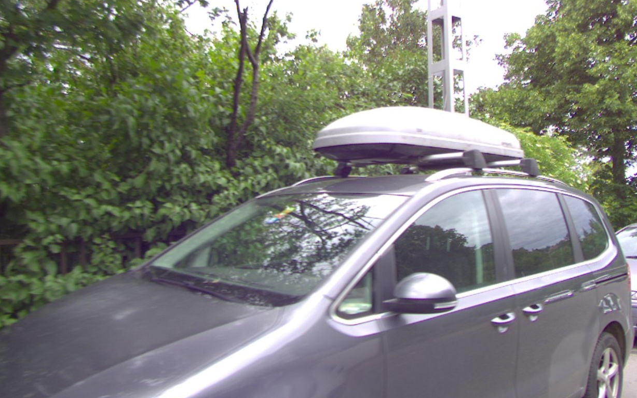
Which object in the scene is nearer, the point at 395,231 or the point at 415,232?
the point at 395,231

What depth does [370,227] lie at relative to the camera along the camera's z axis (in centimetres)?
233

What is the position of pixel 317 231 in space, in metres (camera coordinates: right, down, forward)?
(-0.01, 0.23, 3.86)

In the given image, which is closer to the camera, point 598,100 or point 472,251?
point 472,251

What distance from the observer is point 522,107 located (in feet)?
52.9

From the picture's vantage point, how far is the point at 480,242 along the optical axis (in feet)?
9.54

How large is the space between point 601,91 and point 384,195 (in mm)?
13362

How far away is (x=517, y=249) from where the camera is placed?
120 inches

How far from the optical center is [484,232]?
2.84 m

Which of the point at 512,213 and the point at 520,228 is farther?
the point at 512,213

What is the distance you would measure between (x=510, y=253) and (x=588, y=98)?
1298cm

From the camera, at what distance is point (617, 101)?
13.6m

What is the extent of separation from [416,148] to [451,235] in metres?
0.74

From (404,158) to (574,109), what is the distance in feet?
45.0

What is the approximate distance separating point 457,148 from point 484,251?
88 centimetres

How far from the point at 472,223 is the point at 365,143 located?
0.79 metres

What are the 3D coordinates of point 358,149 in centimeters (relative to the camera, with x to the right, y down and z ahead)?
(25, -30, 330)

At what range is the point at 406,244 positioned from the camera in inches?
112

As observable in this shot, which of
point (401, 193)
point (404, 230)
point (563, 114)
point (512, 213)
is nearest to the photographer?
point (404, 230)

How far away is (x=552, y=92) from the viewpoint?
52.9 feet

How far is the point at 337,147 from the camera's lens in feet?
10.8

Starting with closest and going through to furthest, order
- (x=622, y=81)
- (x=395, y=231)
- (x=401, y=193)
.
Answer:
(x=395, y=231)
(x=401, y=193)
(x=622, y=81)

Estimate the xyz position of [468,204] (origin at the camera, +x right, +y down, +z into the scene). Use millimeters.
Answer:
(834, 35, 2930)
